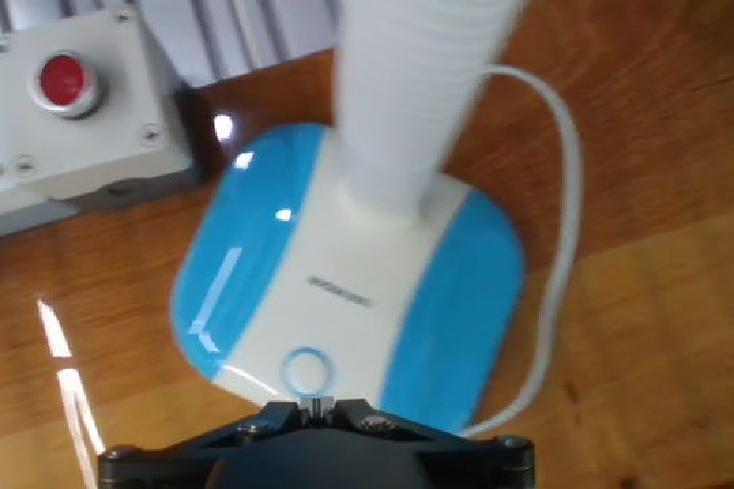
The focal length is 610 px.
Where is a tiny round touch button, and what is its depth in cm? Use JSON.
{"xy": [307, 368], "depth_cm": 31.6}
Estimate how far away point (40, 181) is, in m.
0.287
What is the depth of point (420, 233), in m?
0.321
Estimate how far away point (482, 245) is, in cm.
32.7
